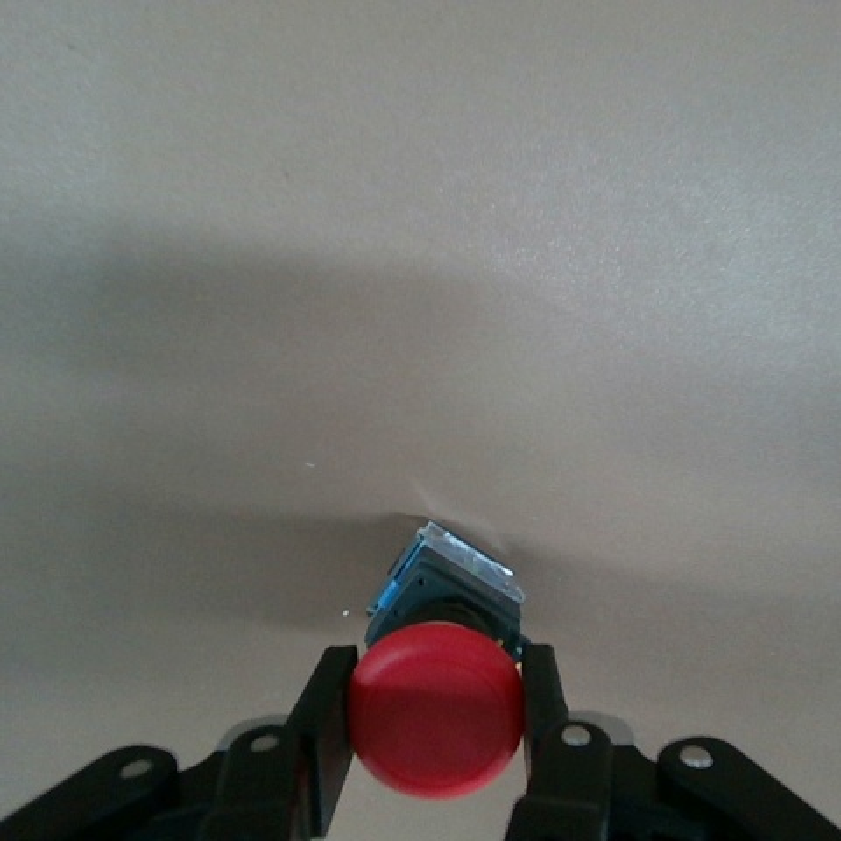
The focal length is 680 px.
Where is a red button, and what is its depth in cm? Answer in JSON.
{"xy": [435, 696], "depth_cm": 13.9}
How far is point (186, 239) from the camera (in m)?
0.190
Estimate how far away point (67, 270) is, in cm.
19.0
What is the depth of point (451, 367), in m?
0.203
